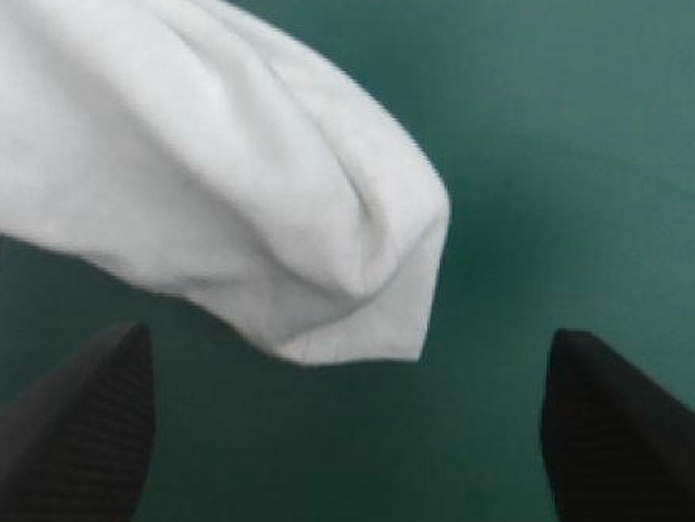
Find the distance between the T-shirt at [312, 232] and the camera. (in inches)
5.6 inches
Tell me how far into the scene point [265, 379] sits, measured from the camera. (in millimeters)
173 millimeters
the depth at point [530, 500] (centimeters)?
17.8 centimeters
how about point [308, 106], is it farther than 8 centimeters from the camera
Yes
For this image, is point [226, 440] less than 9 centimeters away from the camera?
No
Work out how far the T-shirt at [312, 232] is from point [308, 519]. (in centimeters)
7.3 centimeters
